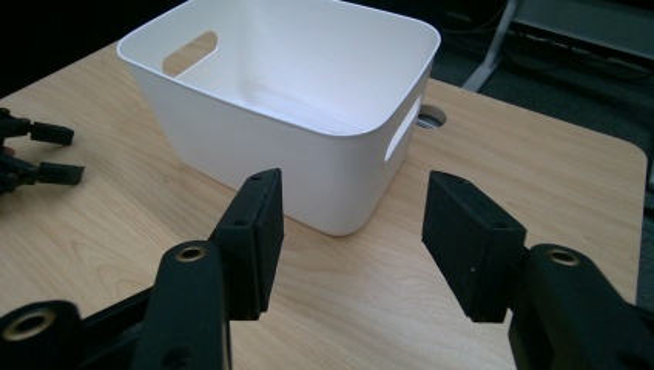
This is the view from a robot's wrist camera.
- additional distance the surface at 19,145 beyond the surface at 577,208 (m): 0.07
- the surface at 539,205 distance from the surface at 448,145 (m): 0.12
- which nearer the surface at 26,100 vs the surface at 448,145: surface at 448,145
